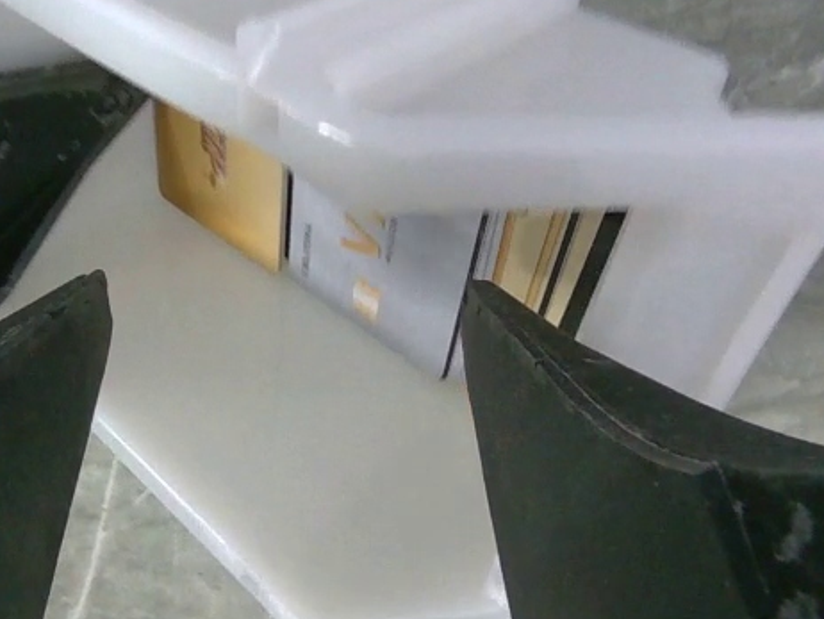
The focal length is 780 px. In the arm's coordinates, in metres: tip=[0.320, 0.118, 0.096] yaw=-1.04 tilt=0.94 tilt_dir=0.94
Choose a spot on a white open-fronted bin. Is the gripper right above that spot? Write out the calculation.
White open-fronted bin: pixel (411, 72)
Where the gripper would land: (381, 268)
Gap right in the image ~ 0.034 m
Gap up in the image ~ 0.038 m
Image right, in the arm's axes = (cos(yaw), sin(yaw)) = (cos(-1.04), sin(-1.04)) = (0.506, -0.862)
Image up, in the arm's axes = (-sin(yaw), cos(yaw)) = (0.862, 0.506)
Move = gap right * image right + gap up * image up = 0.034 * (0.506, -0.862) + 0.038 * (0.862, 0.506) = (0.050, -0.010) m
Goal = tip + move = (0.320, 0.118) + (0.050, -0.010) = (0.370, 0.108) m
Length of the move = sqrt(0.050**2 + (-0.010)**2) = 0.051 m
Lined up (within 0.02 m)? 0.051 >= 0.02, so no
